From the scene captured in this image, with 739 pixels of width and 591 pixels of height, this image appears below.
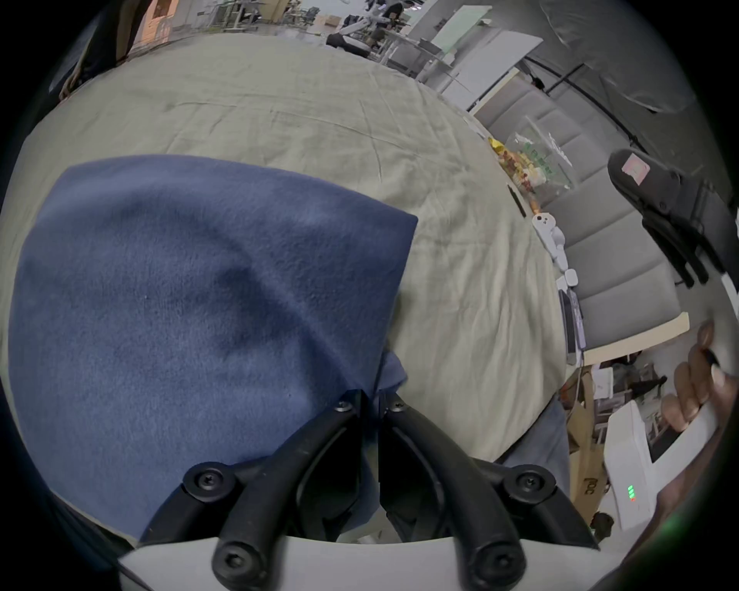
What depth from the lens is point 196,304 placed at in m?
0.09

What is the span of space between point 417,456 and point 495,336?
17.9cm

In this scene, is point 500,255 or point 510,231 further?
point 510,231

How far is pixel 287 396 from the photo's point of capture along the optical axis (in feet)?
0.31

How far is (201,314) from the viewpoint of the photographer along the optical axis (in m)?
0.09

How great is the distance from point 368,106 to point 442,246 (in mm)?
267

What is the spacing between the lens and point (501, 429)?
162 mm

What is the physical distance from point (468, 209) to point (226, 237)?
0.917 ft

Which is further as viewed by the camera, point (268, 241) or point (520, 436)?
point (520, 436)

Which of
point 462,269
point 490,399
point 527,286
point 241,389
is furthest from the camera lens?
point 527,286

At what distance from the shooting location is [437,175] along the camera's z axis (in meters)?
0.26

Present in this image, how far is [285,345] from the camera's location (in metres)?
0.10

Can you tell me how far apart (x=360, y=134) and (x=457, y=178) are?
164mm

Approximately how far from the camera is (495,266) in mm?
246

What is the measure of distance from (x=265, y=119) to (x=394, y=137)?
0.17 metres

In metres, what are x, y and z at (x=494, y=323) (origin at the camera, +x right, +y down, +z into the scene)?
(0.129, 0.028, 0.204)

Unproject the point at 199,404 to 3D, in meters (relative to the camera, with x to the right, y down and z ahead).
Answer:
(-0.081, 0.051, 0.075)

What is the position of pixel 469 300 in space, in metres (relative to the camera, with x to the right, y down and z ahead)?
(0.094, 0.004, 0.195)

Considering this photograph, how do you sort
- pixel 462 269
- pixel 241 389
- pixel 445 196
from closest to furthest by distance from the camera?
pixel 241 389
pixel 462 269
pixel 445 196

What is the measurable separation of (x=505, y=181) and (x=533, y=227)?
0.14 metres

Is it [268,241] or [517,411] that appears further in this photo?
[517,411]

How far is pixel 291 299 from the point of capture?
10.8cm

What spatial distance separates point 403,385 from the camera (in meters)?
0.13
